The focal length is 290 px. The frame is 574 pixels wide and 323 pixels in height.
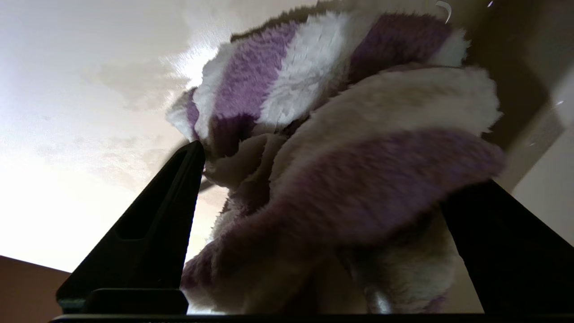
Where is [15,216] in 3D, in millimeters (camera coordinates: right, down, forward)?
(-171, 32, 181)

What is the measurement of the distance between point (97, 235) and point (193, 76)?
127 millimetres

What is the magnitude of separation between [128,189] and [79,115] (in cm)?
4.9

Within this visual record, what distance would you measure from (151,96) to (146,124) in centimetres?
1.7

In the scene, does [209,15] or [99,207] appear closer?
[209,15]

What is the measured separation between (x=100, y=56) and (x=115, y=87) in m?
0.02

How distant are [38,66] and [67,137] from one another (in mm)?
38

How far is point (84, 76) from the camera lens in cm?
15.1

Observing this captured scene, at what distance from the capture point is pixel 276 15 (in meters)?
0.13

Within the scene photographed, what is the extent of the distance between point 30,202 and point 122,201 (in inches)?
2.19

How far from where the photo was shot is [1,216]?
18.1 centimetres

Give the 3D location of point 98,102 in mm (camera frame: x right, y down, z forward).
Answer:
(-102, -34, 156)

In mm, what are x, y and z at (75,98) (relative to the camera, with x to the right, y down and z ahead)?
(-114, -36, 155)

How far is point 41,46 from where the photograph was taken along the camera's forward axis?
0.473 feet

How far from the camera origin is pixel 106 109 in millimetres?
158

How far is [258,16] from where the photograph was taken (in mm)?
130

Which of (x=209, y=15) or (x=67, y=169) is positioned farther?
(x=67, y=169)

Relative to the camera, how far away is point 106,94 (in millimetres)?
155

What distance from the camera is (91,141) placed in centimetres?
16.4

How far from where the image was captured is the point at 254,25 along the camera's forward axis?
0.432 ft
